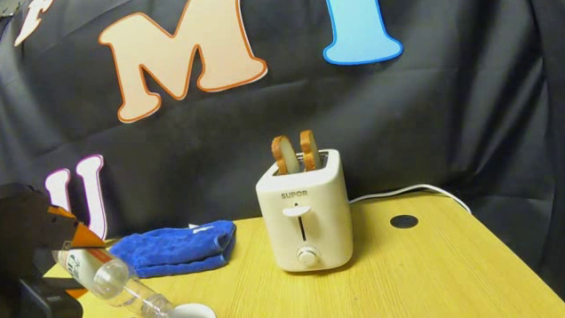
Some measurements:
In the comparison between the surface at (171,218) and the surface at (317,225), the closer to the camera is the surface at (317,225).
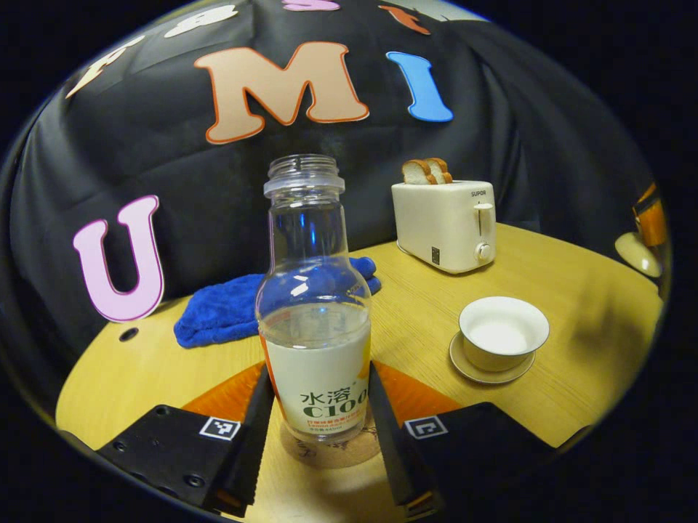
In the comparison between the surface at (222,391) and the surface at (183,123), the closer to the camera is the surface at (222,391).
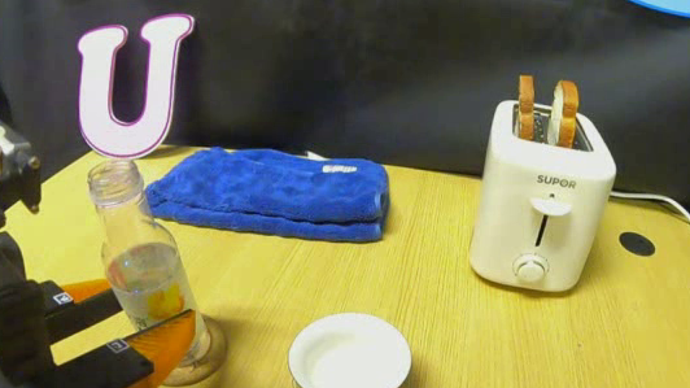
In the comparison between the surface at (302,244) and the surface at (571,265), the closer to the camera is the surface at (571,265).
